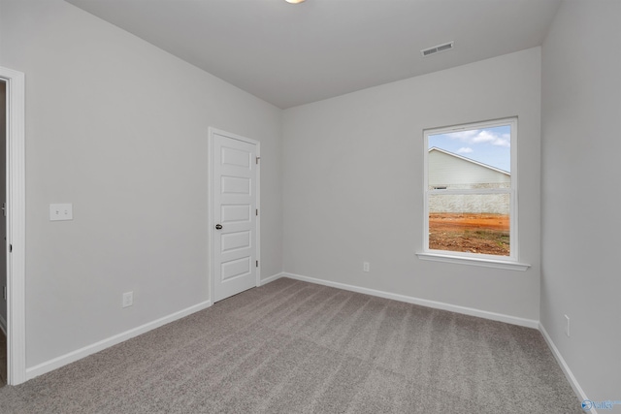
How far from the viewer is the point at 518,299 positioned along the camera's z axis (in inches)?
104

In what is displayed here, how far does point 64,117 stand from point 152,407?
2.19 meters

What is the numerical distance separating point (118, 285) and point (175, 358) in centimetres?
86

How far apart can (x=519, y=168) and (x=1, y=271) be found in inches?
209

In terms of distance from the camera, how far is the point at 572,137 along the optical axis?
5.91 ft

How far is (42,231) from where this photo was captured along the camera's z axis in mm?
1894

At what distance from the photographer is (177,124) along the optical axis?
9.21ft

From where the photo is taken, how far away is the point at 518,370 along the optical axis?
1926mm

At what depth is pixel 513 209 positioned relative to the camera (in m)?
2.75

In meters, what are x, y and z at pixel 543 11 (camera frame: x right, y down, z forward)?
(1.88, -1.58, 2.08)

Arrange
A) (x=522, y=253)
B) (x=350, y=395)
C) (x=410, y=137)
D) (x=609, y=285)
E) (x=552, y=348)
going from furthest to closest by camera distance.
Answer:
(x=410, y=137)
(x=522, y=253)
(x=552, y=348)
(x=350, y=395)
(x=609, y=285)

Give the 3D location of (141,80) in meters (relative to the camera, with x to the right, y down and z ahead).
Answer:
(-1.64, -1.22, 2.50)

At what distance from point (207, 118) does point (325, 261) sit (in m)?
2.54

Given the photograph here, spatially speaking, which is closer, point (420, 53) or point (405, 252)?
point (420, 53)

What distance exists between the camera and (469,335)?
2.43 meters

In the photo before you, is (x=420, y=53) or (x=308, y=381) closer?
(x=308, y=381)

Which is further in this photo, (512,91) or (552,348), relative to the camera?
(512,91)

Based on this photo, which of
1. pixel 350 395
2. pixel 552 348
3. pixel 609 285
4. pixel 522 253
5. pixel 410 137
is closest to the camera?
pixel 609 285

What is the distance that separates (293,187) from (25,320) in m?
3.18

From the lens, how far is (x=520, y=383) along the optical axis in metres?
1.79

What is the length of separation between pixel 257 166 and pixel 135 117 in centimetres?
167

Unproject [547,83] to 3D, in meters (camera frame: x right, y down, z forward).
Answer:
(2.15, -1.12, 2.34)

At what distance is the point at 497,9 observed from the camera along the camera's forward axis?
207 centimetres
